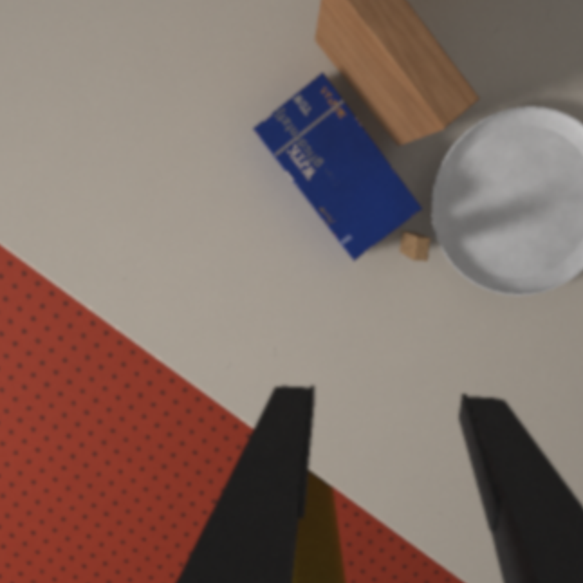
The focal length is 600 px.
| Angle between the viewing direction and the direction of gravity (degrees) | 10 |
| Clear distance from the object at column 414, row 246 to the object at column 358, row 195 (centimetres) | 0.8 |
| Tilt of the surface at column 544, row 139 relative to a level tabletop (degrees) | 0 |
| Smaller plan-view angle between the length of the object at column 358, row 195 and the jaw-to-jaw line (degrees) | 50 |
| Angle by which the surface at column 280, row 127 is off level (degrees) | 0 |
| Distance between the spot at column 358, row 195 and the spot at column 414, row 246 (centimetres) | 5.4 |
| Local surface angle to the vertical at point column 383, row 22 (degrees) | 90 |
